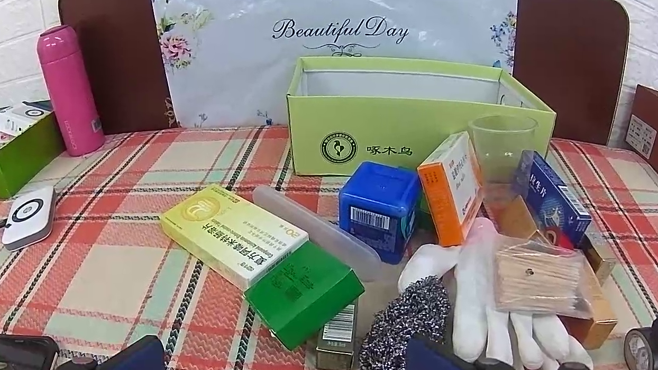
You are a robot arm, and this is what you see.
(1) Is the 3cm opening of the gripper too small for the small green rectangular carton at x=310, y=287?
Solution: Yes.
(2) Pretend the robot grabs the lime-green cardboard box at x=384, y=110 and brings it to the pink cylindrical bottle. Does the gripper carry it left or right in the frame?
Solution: Left.
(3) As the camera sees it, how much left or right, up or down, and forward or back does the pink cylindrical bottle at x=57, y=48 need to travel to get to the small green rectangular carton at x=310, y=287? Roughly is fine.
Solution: Right: 32cm, then down: 29cm, then back: 19cm.
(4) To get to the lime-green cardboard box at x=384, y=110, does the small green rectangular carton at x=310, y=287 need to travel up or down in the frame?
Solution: Up.
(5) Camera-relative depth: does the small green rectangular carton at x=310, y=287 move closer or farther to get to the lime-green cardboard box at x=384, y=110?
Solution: Farther.
